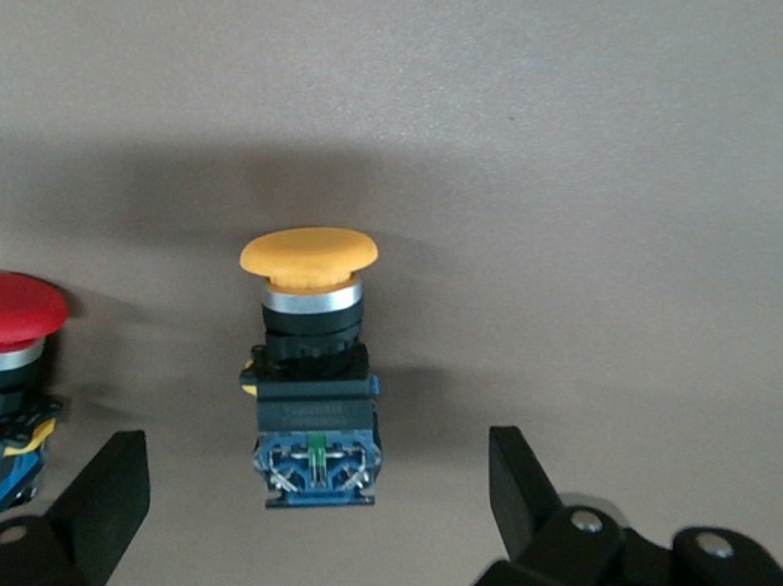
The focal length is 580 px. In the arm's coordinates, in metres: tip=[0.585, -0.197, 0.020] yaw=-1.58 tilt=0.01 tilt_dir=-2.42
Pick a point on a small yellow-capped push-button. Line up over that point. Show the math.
Small yellow-capped push-button: pixel (310, 368)
Going straight down, the gripper lands at: (318, 433)
Error right in the image ≈ -0.002 m
Error up in the image ≈ 0.018 m
Image right, in the arm's axes = (cos(yaw), sin(yaw)) = (cos(-1.58), sin(-1.58)) = (-0.009, -1.000)
Image up, in the arm's axes = (-sin(yaw), cos(yaw)) = (1.000, -0.009)
Move = error right × image right + error up × image up = -0.002 × (-0.009, -1.000) + 0.018 × (1.000, -0.009) = (0.018, 0.002) m
Goal = tip + move = (0.585, -0.197) + (0.018, 0.002) = (0.603, -0.195) m
Distance to move = √(0.018² + 0.002²) = 0.018 m
Lined up already (within 0.02 m)? 0.018 < 0.02, so yes
